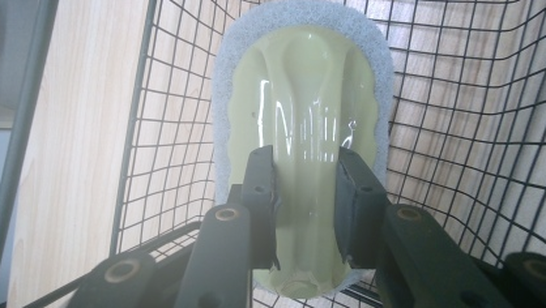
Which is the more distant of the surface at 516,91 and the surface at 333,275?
The surface at 516,91
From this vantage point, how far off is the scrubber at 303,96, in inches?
3.5 in
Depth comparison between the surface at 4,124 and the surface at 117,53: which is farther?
The surface at 4,124
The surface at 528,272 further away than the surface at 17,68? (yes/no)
No
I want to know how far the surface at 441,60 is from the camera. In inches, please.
5.7 in
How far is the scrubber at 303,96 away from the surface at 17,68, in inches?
67.0 in
